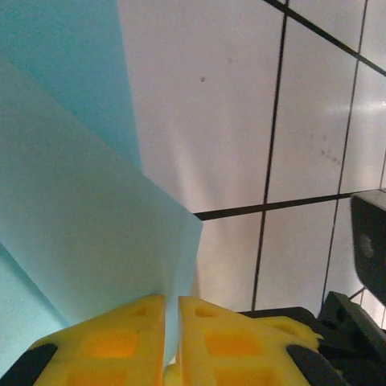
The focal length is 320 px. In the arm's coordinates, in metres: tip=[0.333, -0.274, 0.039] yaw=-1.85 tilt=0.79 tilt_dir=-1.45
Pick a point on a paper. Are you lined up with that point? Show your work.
Paper: pixel (30, 201)
Spot straight below the gripper: (115, 278)
Gap right in the image ≈ -0.033 m
Gap up in the image ≈ 0.035 m
Image right, in the arm's axes = (cos(yaw), sin(yaw)) = (cos(-1.85), sin(-1.85)) = (-0.276, -0.961)
Image up, in the arm's axes = (-sin(yaw), cos(yaw)) = (0.961, -0.276)
Move = gap right × image right + gap up × image up = -0.033 × (-0.276, -0.961) + 0.035 × (0.961, -0.276) = (0.043, 0.022) m
Target = tip + move = (0.333, -0.274) + (0.043, 0.022) = (0.376, -0.252) m
Length of the move = √(0.043² + 0.022²) = 0.048 m
Lined up (within 0.02 m)? 0.048 ≥ 0.02, so no
